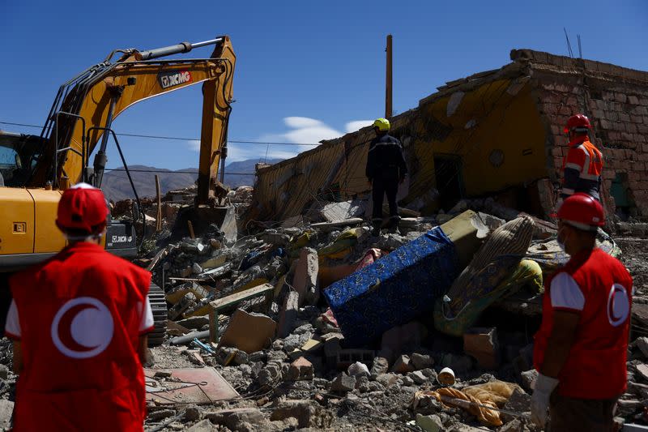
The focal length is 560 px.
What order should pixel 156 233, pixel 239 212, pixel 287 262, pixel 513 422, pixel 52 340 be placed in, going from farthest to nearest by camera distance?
pixel 239 212 > pixel 156 233 > pixel 287 262 > pixel 513 422 > pixel 52 340

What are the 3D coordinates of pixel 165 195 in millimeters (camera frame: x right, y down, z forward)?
(-7284, -931, 25719)

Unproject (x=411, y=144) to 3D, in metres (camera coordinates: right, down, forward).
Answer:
(1.81, -1.47, 11.54)

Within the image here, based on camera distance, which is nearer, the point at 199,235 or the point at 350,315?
the point at 350,315

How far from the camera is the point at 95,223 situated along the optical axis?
2125 mm

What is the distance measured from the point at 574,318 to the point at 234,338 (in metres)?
4.89

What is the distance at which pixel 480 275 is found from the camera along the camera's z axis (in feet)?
18.0

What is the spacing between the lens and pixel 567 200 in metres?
2.37

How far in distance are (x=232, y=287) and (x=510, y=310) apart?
4.87 metres

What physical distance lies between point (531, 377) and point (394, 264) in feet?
6.29

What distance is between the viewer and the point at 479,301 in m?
5.36

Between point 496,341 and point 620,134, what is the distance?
682 centimetres

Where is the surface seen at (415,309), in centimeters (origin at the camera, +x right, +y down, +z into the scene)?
(96, 97, 583)

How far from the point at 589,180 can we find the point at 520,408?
8.57 feet

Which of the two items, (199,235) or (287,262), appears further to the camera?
(199,235)

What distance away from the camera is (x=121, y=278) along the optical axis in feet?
6.74

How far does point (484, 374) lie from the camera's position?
4895 mm

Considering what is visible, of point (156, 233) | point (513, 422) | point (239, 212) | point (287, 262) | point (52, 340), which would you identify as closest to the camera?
point (52, 340)

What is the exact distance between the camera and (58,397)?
76.3 inches

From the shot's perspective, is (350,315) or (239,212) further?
(239,212)

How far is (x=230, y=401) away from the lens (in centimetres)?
484

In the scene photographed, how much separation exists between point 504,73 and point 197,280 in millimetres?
6442

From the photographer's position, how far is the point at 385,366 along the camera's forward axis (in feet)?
17.2
